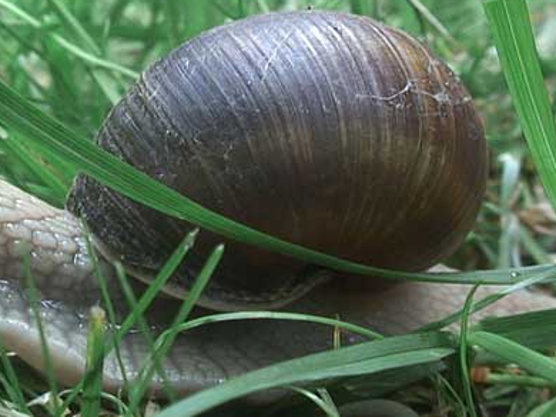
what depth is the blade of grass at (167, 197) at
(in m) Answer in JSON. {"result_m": 0.149}
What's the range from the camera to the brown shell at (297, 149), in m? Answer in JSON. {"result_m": 0.159}
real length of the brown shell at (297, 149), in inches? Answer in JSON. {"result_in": 1.6}
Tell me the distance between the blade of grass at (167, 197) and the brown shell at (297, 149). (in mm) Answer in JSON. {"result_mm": 16}
